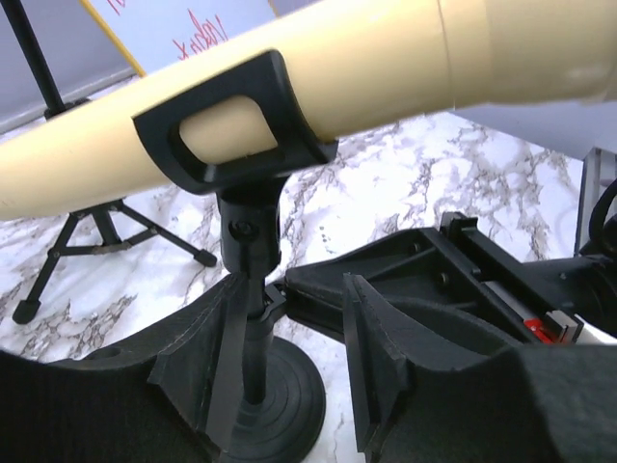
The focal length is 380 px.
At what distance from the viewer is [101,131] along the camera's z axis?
118 mm

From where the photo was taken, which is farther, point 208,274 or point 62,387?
point 208,274

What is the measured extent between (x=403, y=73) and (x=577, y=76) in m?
0.038

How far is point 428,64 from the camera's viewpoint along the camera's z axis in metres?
0.089

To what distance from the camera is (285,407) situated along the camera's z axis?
0.948 feet

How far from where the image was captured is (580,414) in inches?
1.20

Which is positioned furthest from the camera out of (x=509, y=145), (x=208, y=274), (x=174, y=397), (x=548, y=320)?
(x=509, y=145)

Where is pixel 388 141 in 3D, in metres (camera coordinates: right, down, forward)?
(0.118, -0.145, 0.575)

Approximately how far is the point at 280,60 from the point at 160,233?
296mm

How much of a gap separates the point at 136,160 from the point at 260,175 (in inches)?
1.66

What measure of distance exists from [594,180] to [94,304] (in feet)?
2.223

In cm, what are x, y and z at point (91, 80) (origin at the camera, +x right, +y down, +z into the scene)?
(-35.5, -25.0, 60.0)

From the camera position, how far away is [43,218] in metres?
0.404

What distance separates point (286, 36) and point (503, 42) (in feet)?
0.169

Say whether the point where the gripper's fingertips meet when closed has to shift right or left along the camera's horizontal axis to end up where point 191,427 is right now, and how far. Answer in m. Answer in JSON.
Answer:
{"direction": "left", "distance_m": 0.020}

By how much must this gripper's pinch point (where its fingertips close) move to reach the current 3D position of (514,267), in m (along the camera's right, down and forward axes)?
(0.097, -0.005, 0.018)

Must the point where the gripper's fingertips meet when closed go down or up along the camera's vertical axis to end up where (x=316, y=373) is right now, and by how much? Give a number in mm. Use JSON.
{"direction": "down", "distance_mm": 95}

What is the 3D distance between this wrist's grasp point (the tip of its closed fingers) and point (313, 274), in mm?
53

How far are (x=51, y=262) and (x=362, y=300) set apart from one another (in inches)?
12.36

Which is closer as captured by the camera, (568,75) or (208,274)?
(568,75)

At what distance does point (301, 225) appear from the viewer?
43.8 cm

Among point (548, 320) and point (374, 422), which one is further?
point (548, 320)

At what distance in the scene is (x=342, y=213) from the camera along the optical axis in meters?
0.459

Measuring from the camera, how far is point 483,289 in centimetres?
16.2

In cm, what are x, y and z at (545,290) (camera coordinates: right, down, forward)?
(9.6, 2.2, 15.4)

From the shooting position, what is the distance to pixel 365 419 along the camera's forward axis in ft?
0.337

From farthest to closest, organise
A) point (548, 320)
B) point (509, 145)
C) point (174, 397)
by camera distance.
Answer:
point (509, 145)
point (548, 320)
point (174, 397)
